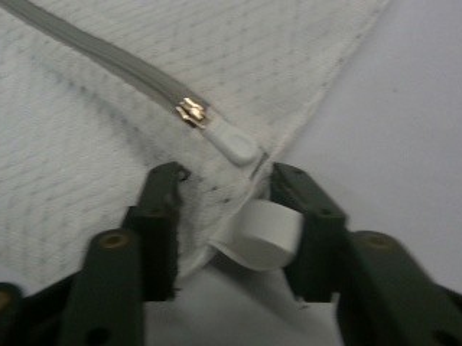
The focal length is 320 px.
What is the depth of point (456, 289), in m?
0.108
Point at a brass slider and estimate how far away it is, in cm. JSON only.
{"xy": [192, 111], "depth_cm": 10.0}
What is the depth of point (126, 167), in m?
0.105
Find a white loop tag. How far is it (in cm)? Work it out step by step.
Position in the image: (263, 234)
Endpoints: (231, 219), (295, 252)
Size in the image = sqrt((295 - 231)^2 + (252 - 219)^2) = 72 px
Physical size: about 1.9 cm
Distance = focal length * physical size / size in the image = 320 * 1.9 / 72 = 8.4 cm
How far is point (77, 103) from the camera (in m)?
0.117
